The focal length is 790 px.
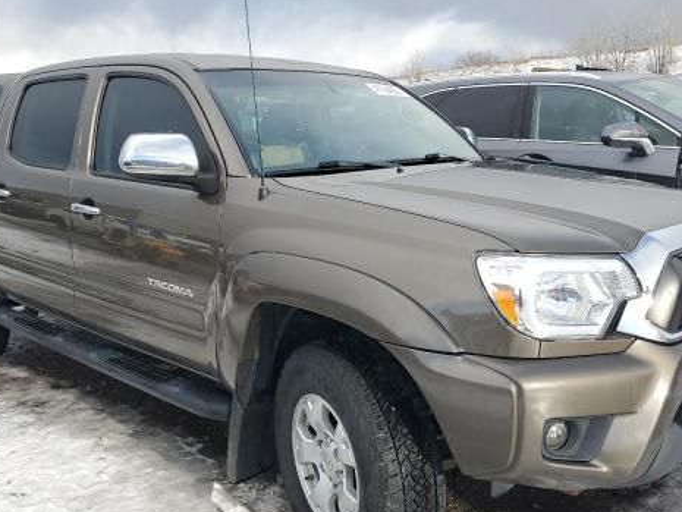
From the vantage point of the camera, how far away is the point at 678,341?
231cm

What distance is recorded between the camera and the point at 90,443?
3.90 meters

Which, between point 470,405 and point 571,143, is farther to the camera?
point 571,143

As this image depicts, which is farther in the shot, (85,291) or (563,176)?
(85,291)

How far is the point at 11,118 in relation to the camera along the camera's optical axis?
453 cm

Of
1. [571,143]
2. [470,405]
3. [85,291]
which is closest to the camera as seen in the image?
[470,405]

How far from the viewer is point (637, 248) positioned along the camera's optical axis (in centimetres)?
229

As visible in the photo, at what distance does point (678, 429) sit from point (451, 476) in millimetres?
1342

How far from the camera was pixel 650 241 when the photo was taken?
2.34m

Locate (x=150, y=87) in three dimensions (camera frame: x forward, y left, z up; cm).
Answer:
(358, 86, 76)

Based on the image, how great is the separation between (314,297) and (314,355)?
23cm

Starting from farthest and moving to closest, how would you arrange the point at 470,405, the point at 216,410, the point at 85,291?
the point at 85,291, the point at 216,410, the point at 470,405

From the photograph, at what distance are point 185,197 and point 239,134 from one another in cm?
33

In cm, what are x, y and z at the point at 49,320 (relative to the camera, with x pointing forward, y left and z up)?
(504, 187, -41)

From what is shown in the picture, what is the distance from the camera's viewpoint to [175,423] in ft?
13.6

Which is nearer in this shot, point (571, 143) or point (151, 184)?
point (151, 184)

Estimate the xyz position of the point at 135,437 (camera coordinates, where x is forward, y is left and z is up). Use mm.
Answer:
(3967, 1035, -917)

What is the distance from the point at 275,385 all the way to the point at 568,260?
50.0 inches

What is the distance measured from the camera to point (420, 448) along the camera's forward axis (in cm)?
247

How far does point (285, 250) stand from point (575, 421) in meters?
1.08

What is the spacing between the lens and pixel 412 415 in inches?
97.5

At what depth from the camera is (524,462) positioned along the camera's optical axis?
220 cm

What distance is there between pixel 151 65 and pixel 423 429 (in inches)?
82.6
